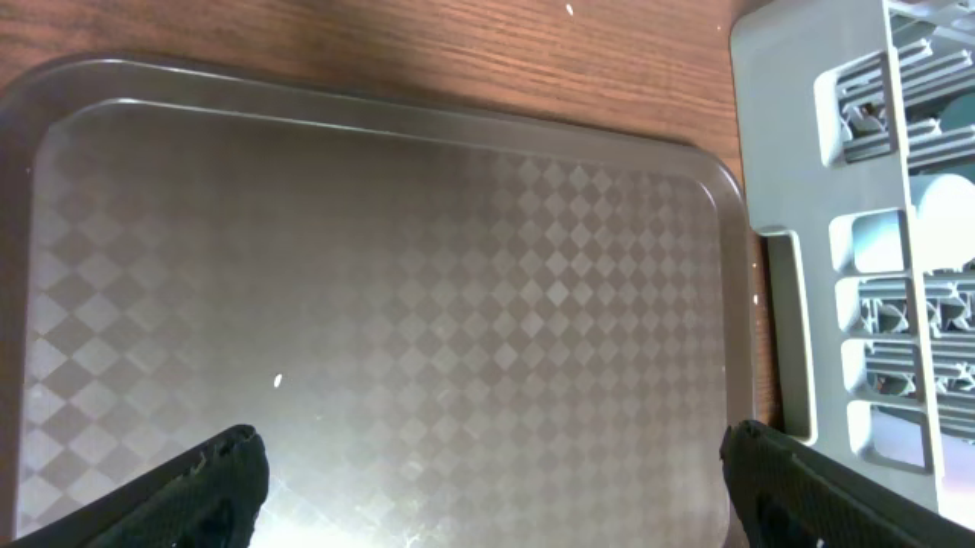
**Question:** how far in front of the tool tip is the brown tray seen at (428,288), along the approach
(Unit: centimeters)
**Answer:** approximately 16.3 centimeters

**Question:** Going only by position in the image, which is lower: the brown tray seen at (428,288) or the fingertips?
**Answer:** the fingertips

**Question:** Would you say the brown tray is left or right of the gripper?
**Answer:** left

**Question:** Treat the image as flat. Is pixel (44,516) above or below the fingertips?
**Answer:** below

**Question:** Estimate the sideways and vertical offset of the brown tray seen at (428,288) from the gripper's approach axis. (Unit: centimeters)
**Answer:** left: 3.3 centimeters / down: 5.0 centimeters

